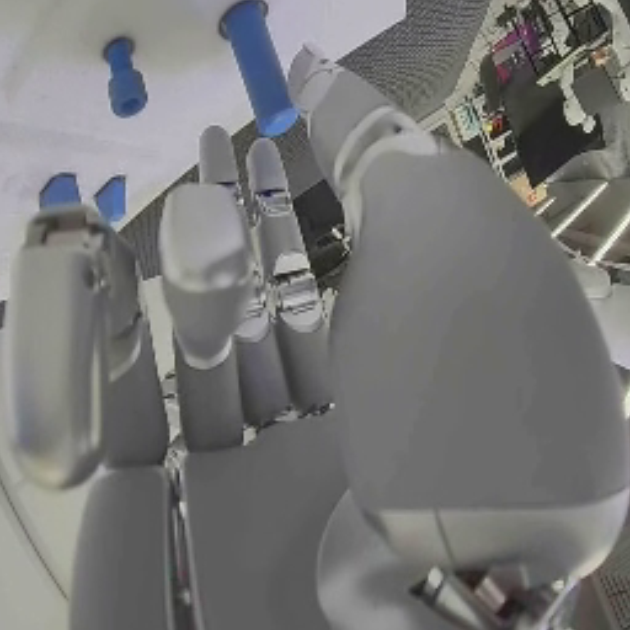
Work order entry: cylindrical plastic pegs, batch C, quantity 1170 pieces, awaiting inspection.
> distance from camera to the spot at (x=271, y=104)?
about 10.6 centimetres
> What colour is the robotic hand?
Grey
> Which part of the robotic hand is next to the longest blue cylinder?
The tip of the thumb
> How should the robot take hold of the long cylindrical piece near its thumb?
It should close its fingers gently around the sides of the piece and keep its grip aligned with the length of the cylinder.
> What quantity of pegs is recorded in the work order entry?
The recorded quantity is 1170 pieces.
